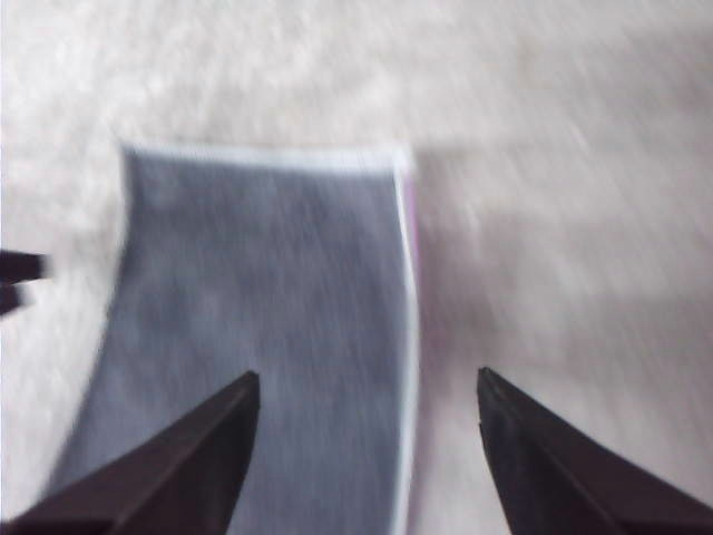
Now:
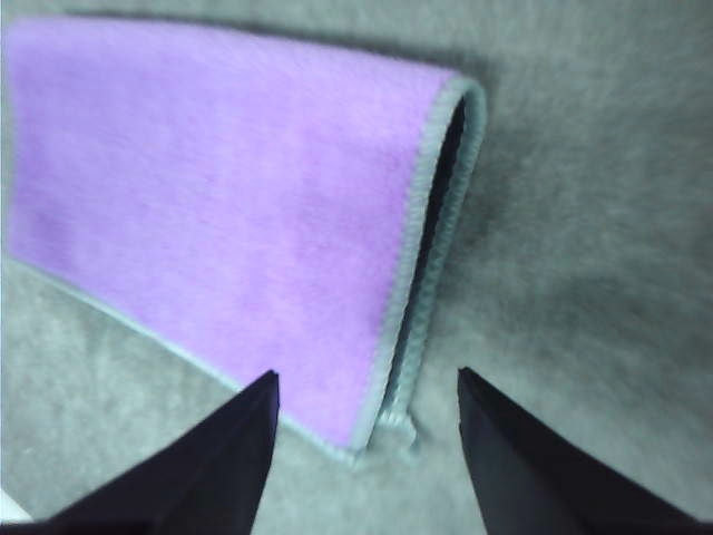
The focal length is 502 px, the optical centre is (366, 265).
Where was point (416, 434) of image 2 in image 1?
out of view
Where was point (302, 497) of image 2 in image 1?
out of view
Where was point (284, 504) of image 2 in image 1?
out of view
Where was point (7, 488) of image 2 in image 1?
out of view
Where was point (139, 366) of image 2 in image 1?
out of view
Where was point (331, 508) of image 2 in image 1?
out of view
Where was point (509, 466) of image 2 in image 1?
on the gripper
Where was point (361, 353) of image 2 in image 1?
out of view
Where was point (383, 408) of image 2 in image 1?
out of view
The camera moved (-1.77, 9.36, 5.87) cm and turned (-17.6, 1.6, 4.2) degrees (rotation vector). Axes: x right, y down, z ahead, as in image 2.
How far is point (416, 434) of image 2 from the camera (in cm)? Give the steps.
In image 1: out of view, so can't triangulate
Depth by eye ~ 16.2 cm
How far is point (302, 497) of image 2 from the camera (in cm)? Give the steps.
In image 1: out of view, so can't triangulate
Depth by eye ~ 19.0 cm
